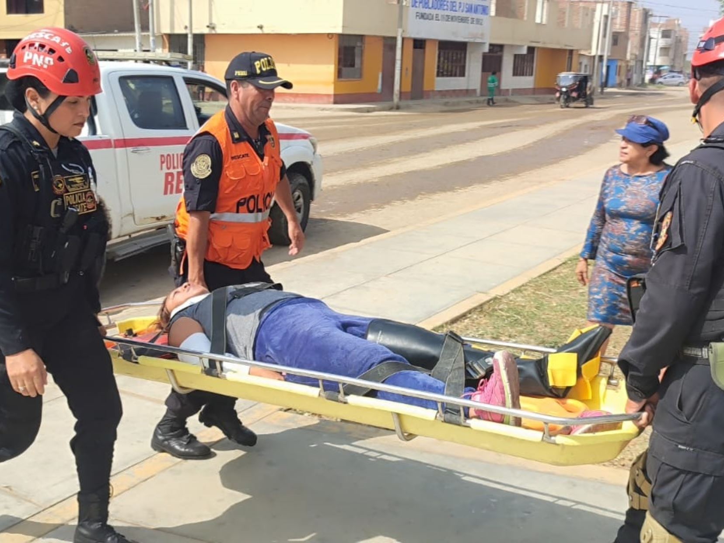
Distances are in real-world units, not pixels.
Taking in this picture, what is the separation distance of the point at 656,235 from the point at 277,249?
675cm

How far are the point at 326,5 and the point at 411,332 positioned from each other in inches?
1265

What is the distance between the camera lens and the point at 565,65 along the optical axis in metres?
59.3

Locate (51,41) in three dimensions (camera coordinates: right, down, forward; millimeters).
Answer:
(-1095, -812, 2778)

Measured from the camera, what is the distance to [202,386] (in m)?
3.29

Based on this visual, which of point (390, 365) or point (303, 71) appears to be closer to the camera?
point (390, 365)

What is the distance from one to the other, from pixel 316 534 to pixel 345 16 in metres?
32.5

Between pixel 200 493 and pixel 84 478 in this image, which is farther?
pixel 200 493

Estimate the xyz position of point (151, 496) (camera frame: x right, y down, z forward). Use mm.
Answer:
(-945, 1012, 3528)

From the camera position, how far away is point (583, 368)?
10.4 feet

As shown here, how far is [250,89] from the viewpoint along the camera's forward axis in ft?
12.3

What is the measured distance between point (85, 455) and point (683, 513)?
2.12 metres

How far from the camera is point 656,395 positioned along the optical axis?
2.49 meters

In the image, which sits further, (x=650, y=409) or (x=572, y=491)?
(x=572, y=491)

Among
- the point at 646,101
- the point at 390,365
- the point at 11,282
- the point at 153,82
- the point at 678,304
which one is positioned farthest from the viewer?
the point at 646,101

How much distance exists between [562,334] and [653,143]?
6.59 feet

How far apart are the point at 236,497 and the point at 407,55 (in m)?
37.7

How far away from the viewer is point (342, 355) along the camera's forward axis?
3.33m

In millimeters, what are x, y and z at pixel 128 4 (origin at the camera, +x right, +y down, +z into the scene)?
(-12139, -13894, 40851)

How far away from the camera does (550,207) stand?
11184 millimetres

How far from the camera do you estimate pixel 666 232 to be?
224 centimetres

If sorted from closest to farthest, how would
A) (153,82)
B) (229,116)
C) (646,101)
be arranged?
(229,116) → (153,82) → (646,101)

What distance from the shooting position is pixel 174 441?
12.7ft
